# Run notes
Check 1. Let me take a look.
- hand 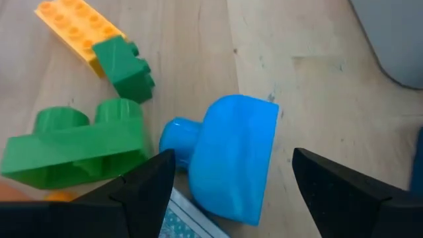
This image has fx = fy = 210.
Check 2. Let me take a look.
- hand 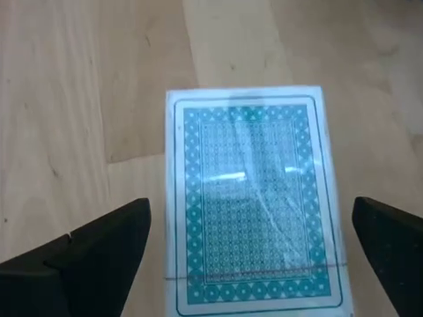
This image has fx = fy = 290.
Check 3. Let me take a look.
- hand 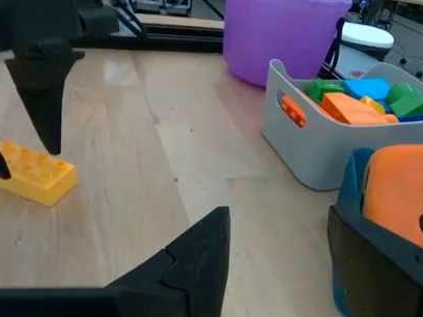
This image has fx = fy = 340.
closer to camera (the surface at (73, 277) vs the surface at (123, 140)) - the surface at (73, 277)
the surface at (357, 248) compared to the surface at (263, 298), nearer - the surface at (357, 248)
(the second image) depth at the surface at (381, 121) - 13.4 cm
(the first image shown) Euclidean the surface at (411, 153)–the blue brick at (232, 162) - 13.4 cm
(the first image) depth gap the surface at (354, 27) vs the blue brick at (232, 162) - 9.0 cm
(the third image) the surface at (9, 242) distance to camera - 23.7 cm
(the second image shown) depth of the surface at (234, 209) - 12.2 cm
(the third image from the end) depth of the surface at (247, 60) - 16.9 cm
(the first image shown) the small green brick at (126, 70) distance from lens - 12.2 cm
